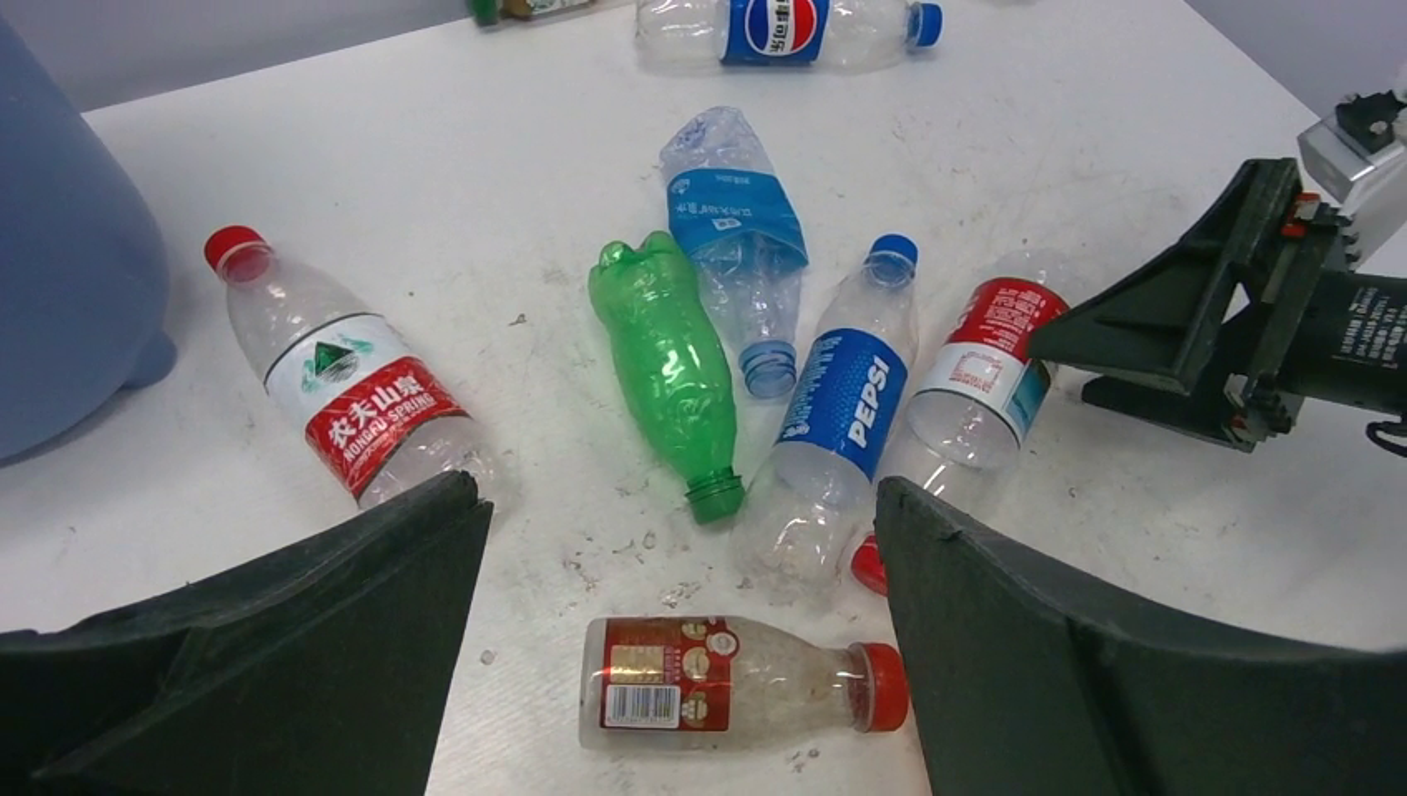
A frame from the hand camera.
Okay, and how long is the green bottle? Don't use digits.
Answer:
One hundred fifty-four millimetres
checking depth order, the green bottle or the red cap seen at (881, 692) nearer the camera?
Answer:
The red cap
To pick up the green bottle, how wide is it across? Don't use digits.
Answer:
Fifty-eight millimetres
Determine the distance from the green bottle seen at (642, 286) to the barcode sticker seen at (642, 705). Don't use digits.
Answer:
Two hundred nine millimetres
